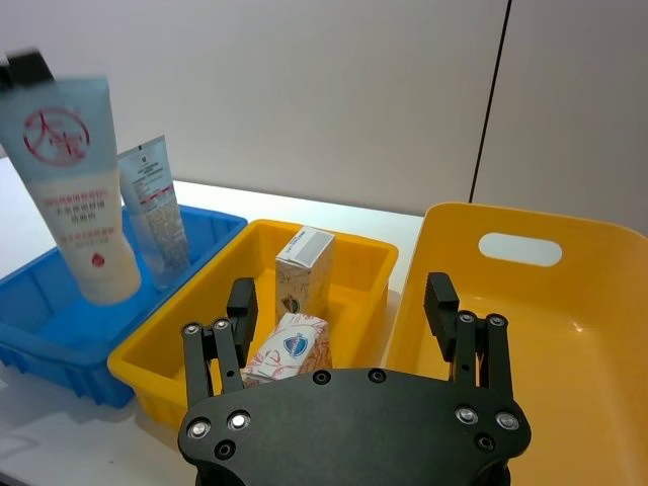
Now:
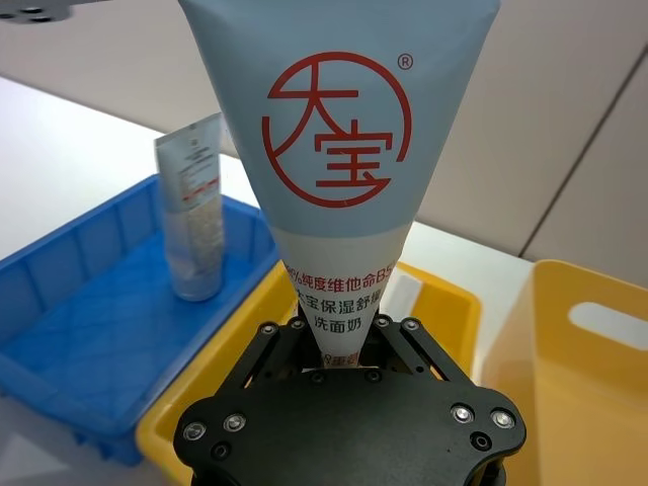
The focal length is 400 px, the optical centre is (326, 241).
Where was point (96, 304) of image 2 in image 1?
[93, 304]
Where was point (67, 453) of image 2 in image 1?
[72, 404]
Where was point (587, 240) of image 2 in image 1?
[511, 194]
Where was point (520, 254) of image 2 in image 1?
hidden
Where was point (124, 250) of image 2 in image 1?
hidden
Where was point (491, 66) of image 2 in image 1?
[386, 65]
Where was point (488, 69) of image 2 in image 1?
[384, 68]
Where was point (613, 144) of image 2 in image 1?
[501, 107]
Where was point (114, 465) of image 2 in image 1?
[108, 408]
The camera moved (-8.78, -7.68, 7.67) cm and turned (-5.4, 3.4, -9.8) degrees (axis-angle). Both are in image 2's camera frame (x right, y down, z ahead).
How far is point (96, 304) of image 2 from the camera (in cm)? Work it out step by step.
Same point in image 1: (93, 304)
Lens distortion: small
Corrected for the turn = (93, 304) rotated by (5.4, -3.4, 9.8) degrees = (57, 224)
Parallax in y = 224 - 304 = -80 px
Pixels from centre = 224 - 241 = -17 px
Depth = (focal length * move down - pixels from centre * move ahead) / parallax = (400 * (-7.68) - (-17) * 7.67) / (-80) = (-3072 - (-130.39)) / (-80) = -2941.61 / (-80) = 36.8 cm
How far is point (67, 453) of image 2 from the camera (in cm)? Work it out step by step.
Same point in image 1: (72, 404)
Lens distortion: small
Corrected for the turn = (72, 404) rotated by (5.4, -3.4, 9.8) degrees = (24, 320)
Parallax in y = 320 - 453 = -133 px
Pixels from centre = 320 - 241 = 79 px
Depth = (focal length * move down - pixels from centre * move ahead) / parallax = (400 * (-7.68) - 79 * 7.67) / (-133) = (-3072 - 605.93) / (-133) = -3677.93 / (-133) = 27.7 cm
